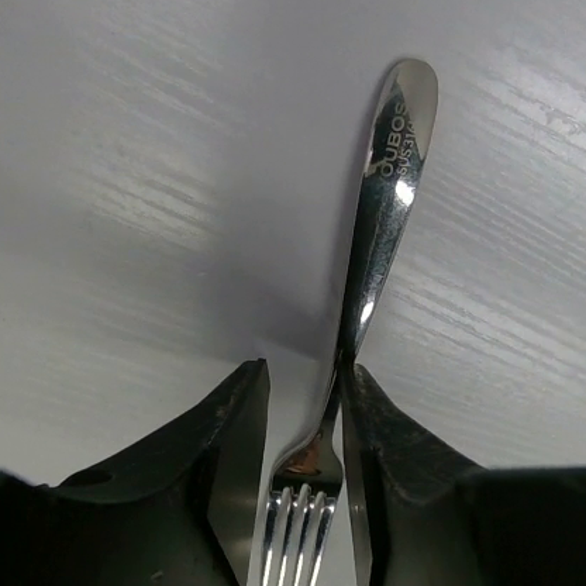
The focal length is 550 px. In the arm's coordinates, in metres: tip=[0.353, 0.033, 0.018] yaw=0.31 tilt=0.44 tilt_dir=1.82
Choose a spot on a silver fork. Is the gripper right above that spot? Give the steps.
Silver fork: at (383, 207)
Where the gripper would land: (302, 359)
Error right in the picture ≈ 0.021 m
Error up in the picture ≈ 0.045 m
Picture right, in the arm's axes = (cos(yaw), sin(yaw)) = (cos(0.31), sin(0.31)) = (0.952, 0.305)
Picture up, in the arm's axes = (-sin(yaw), cos(yaw)) = (-0.305, 0.952)
Move = error right · picture right + error up · picture up = 0.021 · (0.952, 0.305) + 0.045 · (-0.305, 0.952) = (0.006, 0.049) m
Goal = tip + move = (0.353, 0.033) + (0.006, 0.049) = (0.359, 0.082) m
Distance to move = √(0.006² + 0.049²) = 0.049 m
Lined up (within 0.02 m)? 0.049 ≥ 0.02, so no
